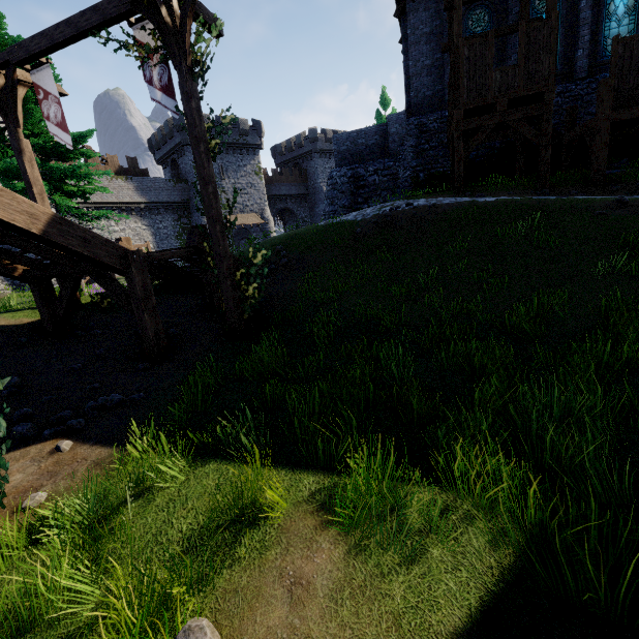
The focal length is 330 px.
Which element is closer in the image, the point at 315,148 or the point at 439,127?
the point at 439,127

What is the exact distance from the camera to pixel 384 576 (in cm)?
245

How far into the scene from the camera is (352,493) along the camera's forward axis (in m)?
3.03

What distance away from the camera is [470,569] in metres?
2.43

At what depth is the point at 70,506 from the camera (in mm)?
3504

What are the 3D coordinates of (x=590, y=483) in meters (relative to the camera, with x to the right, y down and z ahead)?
(2.47, 1.49, 3.02)

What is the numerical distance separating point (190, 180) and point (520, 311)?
42018 millimetres

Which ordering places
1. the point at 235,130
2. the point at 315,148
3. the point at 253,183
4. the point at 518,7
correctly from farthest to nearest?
the point at 315,148
the point at 253,183
the point at 235,130
the point at 518,7

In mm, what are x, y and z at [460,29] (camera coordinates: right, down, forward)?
(5070, -10443, 11938)

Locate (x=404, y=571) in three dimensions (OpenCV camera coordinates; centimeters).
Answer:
(64, 188, 247)

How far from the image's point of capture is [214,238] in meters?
7.97

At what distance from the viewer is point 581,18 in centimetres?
1560

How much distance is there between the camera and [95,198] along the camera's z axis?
32.3 metres

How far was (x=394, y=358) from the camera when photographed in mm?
6019

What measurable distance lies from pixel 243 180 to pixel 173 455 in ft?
147

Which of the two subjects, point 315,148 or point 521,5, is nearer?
point 521,5

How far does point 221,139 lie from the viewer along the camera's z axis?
25.8ft

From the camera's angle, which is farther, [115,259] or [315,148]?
[315,148]

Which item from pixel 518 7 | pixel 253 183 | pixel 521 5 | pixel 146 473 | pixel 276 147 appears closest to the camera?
pixel 146 473

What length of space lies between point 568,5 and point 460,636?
80.2 feet

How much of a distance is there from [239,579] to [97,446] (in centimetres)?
329

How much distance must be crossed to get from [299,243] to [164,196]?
3277cm

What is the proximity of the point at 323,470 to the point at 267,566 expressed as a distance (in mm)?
1114
